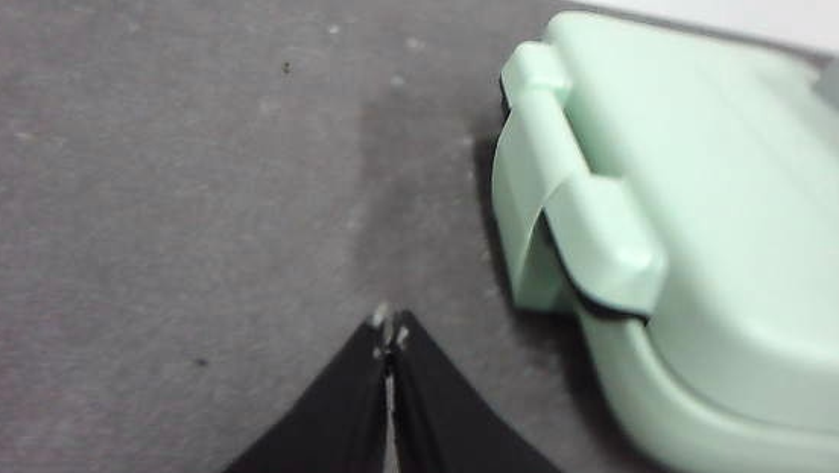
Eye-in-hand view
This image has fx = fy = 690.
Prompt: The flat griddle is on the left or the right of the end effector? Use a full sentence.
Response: Horizontally, the flat griddle is offset from the gripper to the right.

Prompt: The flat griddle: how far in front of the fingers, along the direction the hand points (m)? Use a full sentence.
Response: In the gripper's forward direction, the gap from the tips to the flat griddle measures 0.095m.

